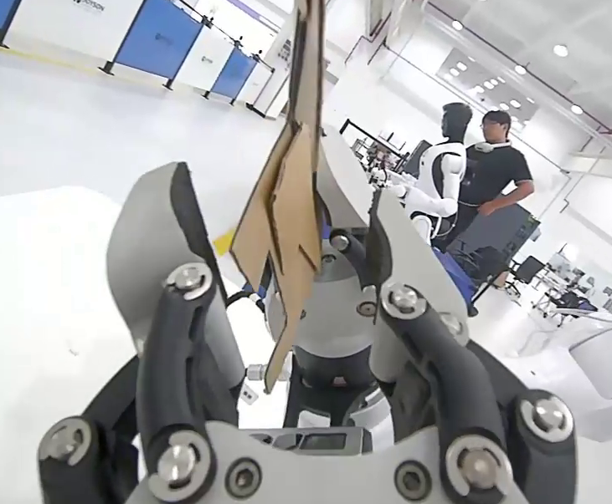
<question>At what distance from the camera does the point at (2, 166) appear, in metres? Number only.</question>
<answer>1.785</answer>
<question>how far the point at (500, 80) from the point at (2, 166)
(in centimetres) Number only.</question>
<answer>701.0</answer>
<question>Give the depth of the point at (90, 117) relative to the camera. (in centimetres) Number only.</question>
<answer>279.1</answer>
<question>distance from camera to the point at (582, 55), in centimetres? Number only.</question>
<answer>495.8</answer>
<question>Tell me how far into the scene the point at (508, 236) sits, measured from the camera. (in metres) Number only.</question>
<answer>3.996</answer>
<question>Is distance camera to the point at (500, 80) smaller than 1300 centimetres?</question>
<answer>Yep.</answer>
